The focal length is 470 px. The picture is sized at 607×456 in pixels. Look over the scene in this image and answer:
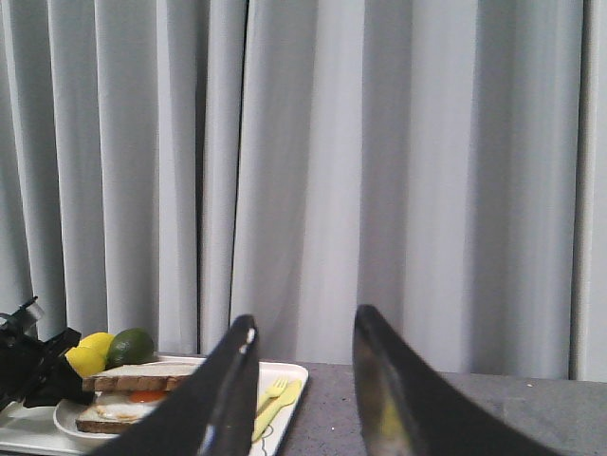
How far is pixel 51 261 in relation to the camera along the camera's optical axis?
0.894m

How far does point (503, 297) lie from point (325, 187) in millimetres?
335

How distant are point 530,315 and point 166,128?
655 millimetres

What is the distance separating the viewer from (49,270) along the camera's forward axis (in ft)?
2.930

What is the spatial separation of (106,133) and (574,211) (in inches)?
29.91

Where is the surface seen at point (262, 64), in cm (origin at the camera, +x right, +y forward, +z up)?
(-6.2, 75.1, 24.5)

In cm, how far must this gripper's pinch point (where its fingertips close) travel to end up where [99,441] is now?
50.5

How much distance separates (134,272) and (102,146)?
0.230 metres

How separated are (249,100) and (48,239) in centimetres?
47.2

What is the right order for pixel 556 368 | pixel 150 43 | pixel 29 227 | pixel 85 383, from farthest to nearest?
1. pixel 29 227
2. pixel 150 43
3. pixel 556 368
4. pixel 85 383

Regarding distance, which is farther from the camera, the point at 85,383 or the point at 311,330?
the point at 311,330

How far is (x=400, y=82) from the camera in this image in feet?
2.471

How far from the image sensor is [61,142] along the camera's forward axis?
2.737 feet

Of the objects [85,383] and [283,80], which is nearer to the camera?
[85,383]

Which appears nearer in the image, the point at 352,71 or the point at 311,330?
the point at 352,71

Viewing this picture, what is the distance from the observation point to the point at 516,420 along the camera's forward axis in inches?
23.28

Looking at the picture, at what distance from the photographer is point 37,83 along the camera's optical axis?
0.841m

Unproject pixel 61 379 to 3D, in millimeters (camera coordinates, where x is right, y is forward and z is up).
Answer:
(-296, 583, -200)

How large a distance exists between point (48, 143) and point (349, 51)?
0.568 meters

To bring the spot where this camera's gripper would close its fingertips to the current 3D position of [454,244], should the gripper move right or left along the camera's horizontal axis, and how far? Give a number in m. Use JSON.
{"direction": "right", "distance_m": 0.241}

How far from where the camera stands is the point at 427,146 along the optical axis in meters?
0.747

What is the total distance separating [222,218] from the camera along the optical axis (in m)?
0.792

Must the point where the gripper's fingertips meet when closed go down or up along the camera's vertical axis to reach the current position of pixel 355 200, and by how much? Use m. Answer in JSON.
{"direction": "up", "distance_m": 0.058}

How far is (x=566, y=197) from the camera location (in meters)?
0.696

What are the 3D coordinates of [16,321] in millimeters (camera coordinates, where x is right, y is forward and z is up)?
(-347, 575, -127)

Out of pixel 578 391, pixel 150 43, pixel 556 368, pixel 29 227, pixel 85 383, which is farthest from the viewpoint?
pixel 29 227

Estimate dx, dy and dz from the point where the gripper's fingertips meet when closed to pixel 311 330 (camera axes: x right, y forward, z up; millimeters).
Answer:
(16, 705, -166)
